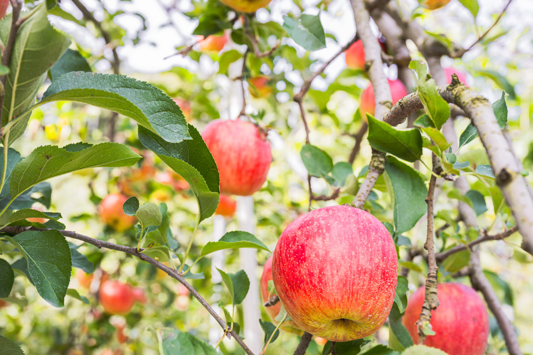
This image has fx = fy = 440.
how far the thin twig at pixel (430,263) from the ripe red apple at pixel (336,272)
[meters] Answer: About 0.080 m, straight-line.
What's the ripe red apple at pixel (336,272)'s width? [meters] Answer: Something like 0.085 m.
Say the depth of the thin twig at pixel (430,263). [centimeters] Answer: 30.7 cm, roughly.
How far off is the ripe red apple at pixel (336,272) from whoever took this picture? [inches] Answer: Roughly 10.7 in from the viewpoint.
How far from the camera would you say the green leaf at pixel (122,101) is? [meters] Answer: Roughly 0.238 m.
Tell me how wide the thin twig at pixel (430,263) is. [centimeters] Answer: It's about 0.6 cm across.
